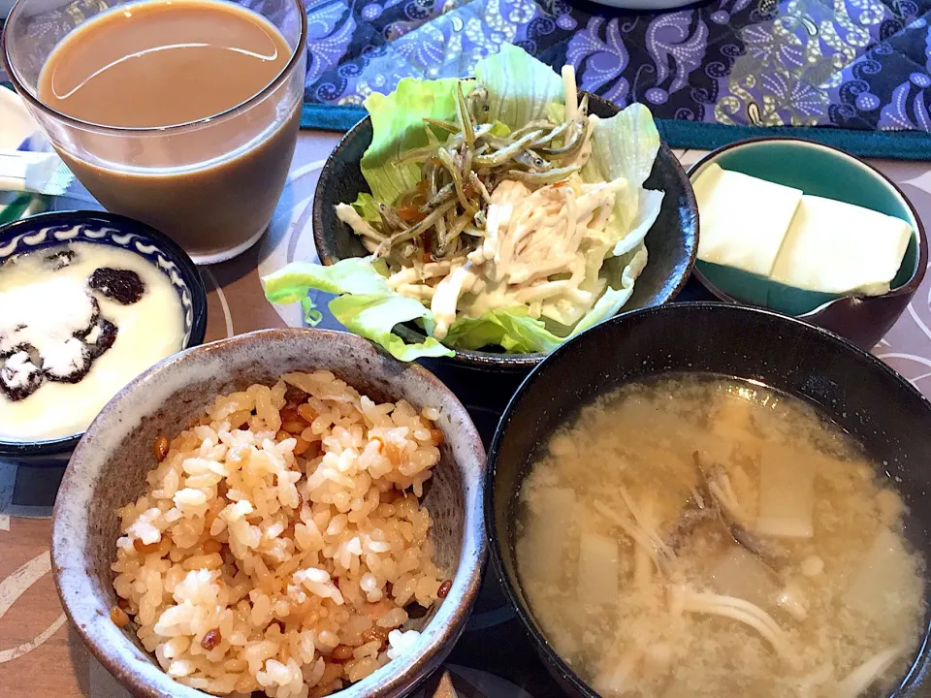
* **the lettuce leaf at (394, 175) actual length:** 14.5 cm
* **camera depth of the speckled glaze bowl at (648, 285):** 36.2 cm
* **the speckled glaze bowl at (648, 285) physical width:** 12.8 cm
